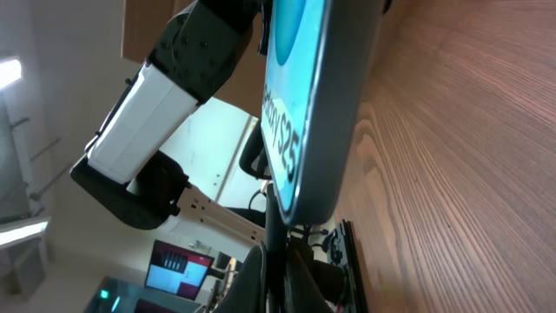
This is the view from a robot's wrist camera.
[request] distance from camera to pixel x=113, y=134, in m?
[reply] 0.285 meters
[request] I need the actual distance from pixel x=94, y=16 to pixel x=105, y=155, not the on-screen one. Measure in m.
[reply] 2.537 meters
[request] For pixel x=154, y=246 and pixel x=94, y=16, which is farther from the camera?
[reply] pixel x=94, y=16
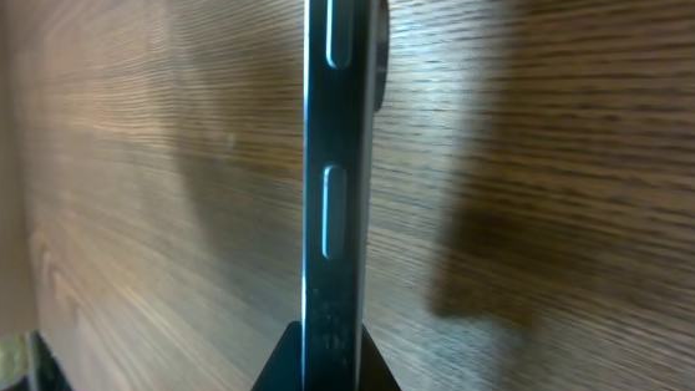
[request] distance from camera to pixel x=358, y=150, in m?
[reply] 0.061 meters
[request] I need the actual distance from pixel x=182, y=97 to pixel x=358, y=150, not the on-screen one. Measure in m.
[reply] 0.211 meters
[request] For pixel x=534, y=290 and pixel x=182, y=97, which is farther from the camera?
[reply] pixel x=182, y=97
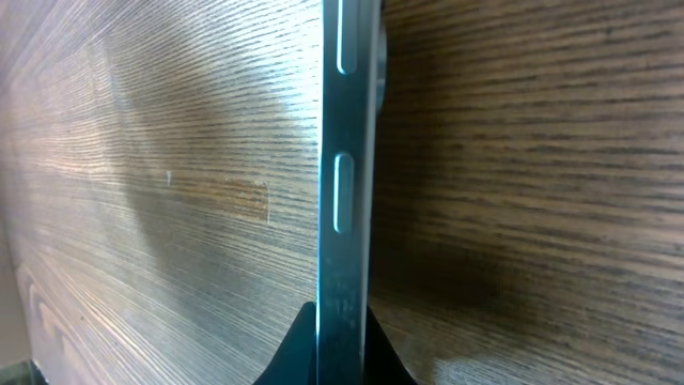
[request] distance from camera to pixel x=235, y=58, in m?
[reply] 0.144 meters
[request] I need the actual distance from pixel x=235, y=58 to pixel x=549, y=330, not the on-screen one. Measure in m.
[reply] 0.143 meters
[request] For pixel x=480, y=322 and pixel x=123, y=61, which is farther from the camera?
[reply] pixel x=123, y=61
